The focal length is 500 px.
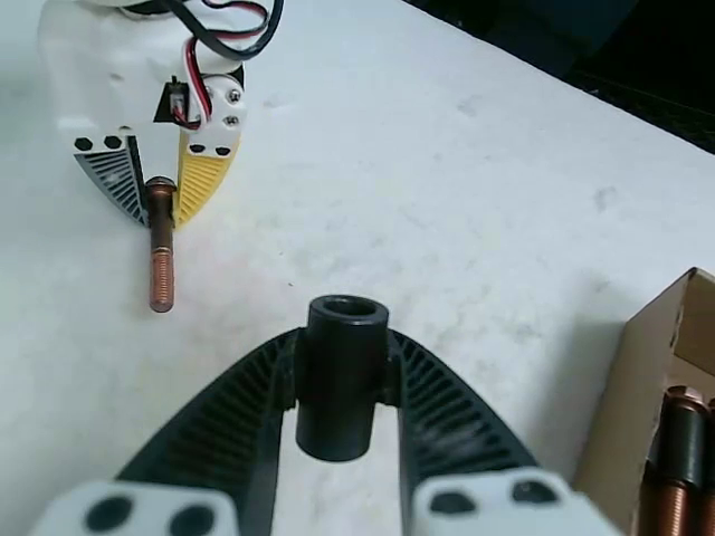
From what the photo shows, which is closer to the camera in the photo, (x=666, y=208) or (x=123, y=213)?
(x=123, y=213)

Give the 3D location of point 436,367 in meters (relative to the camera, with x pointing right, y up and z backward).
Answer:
(0.016, -0.023, -0.116)

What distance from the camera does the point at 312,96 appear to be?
0.35 meters

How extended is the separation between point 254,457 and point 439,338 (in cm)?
16.5

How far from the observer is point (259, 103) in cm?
33.0

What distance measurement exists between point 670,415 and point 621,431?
0.103 feet

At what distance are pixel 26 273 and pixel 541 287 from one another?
251mm

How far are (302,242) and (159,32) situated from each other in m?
0.12

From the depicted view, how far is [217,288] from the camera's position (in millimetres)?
236

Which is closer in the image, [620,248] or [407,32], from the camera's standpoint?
[620,248]

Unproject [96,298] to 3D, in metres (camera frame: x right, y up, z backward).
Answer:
(-0.119, -0.013, -0.222)

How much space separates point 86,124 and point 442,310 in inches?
6.79

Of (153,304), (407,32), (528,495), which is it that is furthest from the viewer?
(407,32)

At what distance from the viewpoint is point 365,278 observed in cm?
25.6

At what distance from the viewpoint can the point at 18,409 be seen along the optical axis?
0.621 ft

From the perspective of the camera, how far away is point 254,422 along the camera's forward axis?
0.316 ft

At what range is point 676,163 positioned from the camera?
0.38m

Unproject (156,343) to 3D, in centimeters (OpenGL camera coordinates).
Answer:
(-9.0, -3.2, -21.5)

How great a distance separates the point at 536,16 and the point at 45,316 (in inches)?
19.68

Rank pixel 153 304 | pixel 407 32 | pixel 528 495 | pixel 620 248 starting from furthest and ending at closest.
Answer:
pixel 407 32 > pixel 620 248 > pixel 153 304 > pixel 528 495

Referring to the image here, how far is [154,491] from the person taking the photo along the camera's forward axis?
0.07 metres

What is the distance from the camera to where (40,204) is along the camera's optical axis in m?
0.25

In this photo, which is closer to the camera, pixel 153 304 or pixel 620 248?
pixel 153 304
